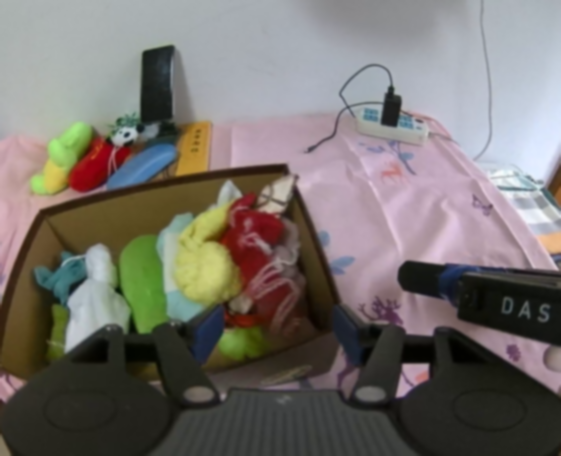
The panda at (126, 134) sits 0.506 m from the camera.
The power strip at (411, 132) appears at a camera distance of 0.570 m.
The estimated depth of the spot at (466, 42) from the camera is 0.539 m.
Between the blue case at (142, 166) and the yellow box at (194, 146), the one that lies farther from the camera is the yellow box.
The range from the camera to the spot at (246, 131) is 0.597 m.
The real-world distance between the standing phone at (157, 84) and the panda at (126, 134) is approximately 0.119 m.
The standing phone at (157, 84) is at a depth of 0.496 m.
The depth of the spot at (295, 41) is 0.527 m.
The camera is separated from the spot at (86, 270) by 0.260 m.
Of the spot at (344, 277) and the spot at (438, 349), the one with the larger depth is the spot at (344, 277).
